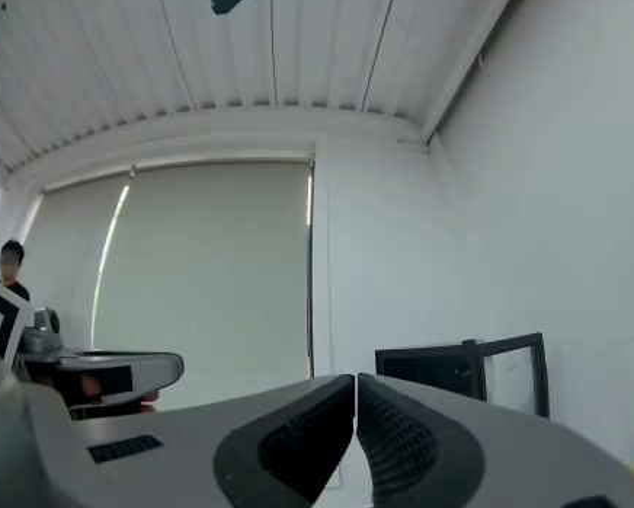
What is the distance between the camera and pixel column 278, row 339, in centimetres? Looks like 136 cm.
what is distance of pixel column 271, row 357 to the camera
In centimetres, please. The depth is 132 cm.
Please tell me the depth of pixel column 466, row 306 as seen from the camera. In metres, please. It's about 1.24 m away.
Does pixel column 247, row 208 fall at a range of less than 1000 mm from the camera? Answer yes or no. no
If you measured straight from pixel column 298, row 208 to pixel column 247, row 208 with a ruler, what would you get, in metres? The distance is about 0.41 m.
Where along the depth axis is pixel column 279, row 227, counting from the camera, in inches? 66 in or so.
